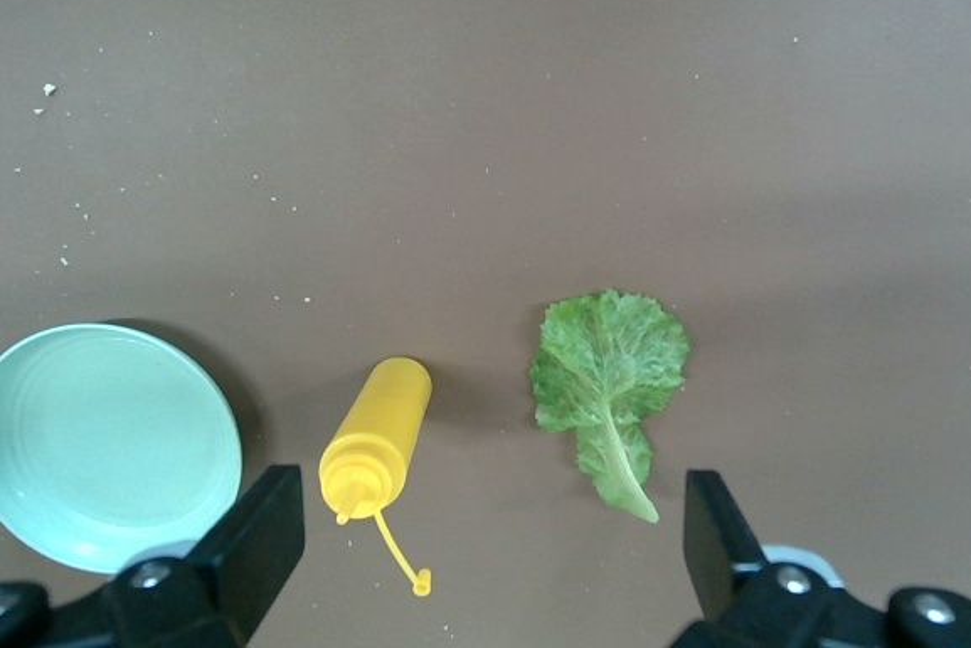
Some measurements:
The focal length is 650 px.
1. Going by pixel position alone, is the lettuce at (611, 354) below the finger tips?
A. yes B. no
B
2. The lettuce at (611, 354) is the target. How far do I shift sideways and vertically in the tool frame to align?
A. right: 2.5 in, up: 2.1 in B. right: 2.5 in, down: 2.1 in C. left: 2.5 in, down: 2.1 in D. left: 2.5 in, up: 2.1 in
B
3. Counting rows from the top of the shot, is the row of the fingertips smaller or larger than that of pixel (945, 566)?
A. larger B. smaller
B
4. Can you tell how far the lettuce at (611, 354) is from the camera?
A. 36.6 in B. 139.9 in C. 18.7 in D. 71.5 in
C
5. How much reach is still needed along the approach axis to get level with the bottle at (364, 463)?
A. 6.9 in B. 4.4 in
A
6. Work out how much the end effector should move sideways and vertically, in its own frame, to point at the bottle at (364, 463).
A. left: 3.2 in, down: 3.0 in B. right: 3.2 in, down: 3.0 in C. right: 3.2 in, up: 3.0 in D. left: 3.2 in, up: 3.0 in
A
